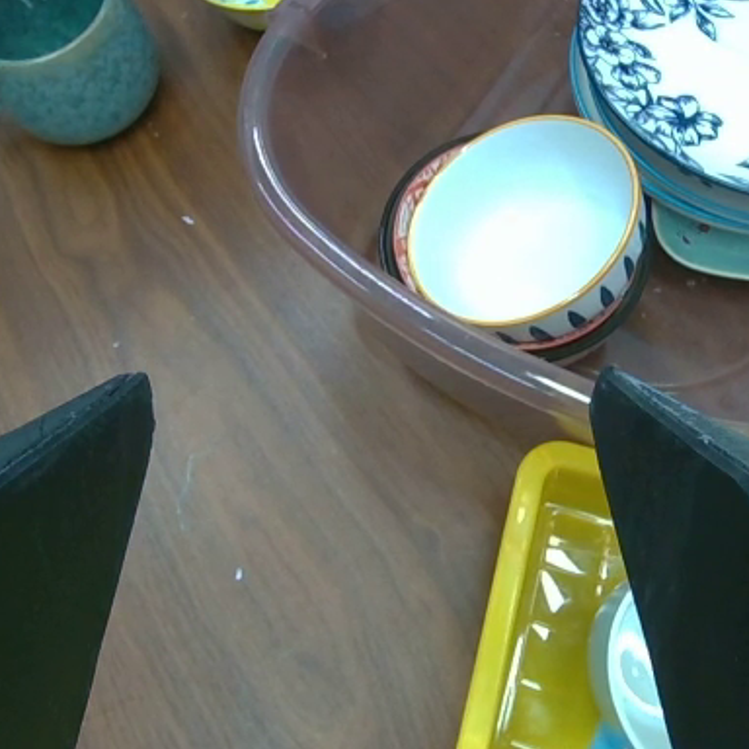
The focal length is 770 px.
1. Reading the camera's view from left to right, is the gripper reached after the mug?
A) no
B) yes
B
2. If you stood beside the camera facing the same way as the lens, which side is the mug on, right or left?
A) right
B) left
B
